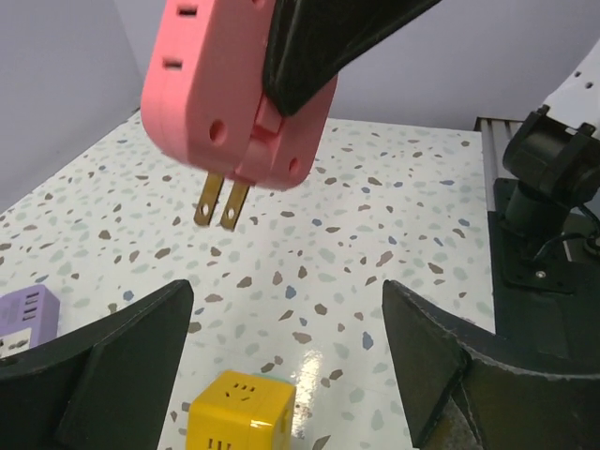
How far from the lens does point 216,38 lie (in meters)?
0.09

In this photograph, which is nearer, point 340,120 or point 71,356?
point 71,356

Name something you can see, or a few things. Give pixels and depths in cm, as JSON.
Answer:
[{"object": "cube", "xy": [242, 412], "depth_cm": 23.3}]

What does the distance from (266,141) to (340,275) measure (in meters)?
0.34

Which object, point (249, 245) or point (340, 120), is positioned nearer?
point (249, 245)

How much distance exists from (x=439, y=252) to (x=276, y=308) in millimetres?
211

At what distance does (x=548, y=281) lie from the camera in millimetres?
399

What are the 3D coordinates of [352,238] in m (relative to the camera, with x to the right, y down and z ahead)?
(0.060, 0.014, 0.478)

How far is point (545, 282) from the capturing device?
0.40 m

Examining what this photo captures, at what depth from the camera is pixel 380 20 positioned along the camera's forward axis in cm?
12.4

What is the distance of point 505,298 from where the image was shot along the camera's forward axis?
394mm

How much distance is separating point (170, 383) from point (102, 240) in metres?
0.45

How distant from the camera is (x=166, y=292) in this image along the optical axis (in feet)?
0.41

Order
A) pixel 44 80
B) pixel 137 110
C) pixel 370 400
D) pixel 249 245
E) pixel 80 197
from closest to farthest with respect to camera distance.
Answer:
pixel 370 400, pixel 249 245, pixel 80 197, pixel 44 80, pixel 137 110

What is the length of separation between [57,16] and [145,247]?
1.540ft

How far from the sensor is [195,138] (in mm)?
89

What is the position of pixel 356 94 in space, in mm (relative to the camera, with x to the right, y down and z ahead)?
(99, -262, 714)

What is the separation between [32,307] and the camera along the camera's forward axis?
1.271 ft
